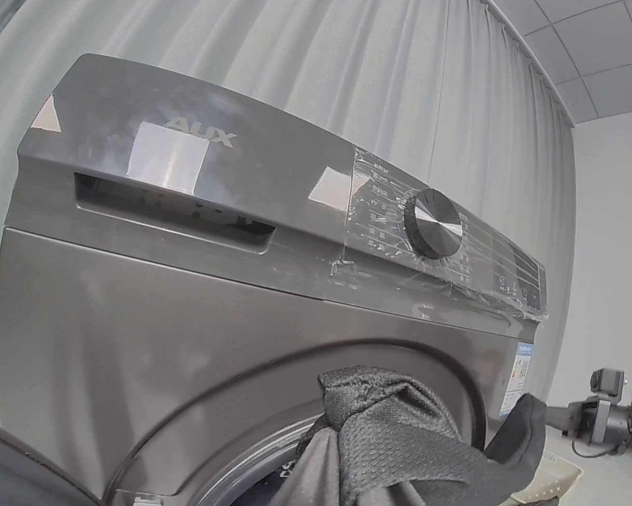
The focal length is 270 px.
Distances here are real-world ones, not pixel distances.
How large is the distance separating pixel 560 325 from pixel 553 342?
163 millimetres

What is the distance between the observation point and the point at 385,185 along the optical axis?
0.718 ft

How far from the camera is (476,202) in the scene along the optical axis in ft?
3.628

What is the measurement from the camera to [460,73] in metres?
1.116

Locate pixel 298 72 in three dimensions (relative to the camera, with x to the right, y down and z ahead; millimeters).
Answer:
(-64, -571, 787)

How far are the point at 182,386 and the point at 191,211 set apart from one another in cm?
11.2

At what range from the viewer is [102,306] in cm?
13.9

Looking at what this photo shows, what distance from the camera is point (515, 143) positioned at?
130.7cm

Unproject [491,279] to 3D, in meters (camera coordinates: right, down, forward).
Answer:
(0.197, 0.026, 0.268)

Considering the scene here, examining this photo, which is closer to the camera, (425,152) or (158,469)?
(158,469)

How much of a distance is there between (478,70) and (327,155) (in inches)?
63.44

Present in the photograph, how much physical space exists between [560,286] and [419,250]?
7.333 ft

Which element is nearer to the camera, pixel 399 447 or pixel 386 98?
pixel 399 447

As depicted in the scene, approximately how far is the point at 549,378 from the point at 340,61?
255.2cm

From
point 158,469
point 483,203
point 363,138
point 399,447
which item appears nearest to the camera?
point 399,447

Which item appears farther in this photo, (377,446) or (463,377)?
(463,377)

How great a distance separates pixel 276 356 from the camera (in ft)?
0.600

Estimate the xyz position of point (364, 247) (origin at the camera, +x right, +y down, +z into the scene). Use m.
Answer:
(0.035, -0.005, 0.197)

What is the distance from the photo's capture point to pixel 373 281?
0.683ft

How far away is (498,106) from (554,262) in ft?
3.805

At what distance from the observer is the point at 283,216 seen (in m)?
0.173

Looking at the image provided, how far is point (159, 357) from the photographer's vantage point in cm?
15.1

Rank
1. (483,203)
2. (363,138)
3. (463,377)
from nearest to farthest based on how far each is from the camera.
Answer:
(463,377) < (363,138) < (483,203)
